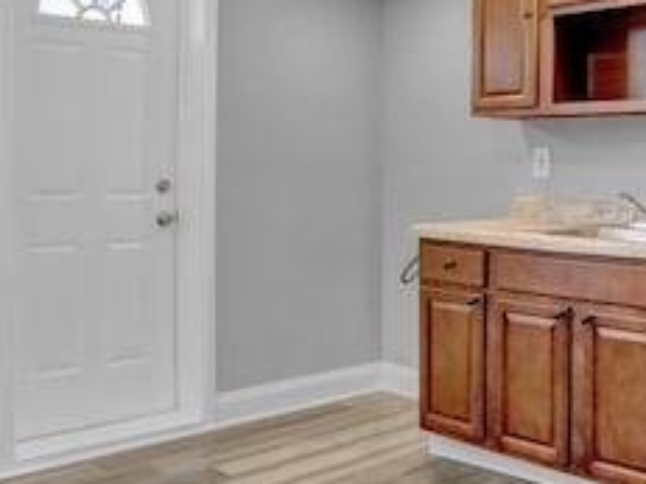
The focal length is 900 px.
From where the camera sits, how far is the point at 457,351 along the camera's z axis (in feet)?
11.5

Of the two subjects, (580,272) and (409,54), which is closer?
(580,272)

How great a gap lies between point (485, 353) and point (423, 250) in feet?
1.64

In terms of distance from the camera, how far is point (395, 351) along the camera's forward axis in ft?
15.6

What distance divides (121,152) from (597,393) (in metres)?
2.24

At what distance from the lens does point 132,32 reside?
4.02 m

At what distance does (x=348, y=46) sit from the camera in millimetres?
4598

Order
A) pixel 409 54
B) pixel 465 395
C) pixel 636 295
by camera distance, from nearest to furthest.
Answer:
pixel 636 295
pixel 465 395
pixel 409 54

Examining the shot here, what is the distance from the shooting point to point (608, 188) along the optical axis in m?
3.65

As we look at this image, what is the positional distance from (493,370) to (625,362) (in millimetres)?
592

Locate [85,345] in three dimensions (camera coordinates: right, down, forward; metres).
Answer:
(-0.96, 0.42, 4.02)

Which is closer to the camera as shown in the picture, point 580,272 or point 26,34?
point 580,272

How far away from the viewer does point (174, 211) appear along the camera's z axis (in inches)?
164

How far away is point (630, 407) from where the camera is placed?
289 cm

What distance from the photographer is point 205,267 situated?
415 centimetres

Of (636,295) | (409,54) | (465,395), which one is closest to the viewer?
(636,295)

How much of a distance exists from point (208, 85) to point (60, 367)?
1334 mm

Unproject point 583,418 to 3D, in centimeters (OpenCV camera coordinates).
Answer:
(90, 61, 304)

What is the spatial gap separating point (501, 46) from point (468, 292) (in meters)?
1.05

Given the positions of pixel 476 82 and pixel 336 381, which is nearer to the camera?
pixel 476 82

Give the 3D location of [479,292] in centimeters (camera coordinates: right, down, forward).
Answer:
(60, 19, 340)

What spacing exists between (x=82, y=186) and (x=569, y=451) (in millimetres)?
2236

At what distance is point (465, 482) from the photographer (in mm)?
3395
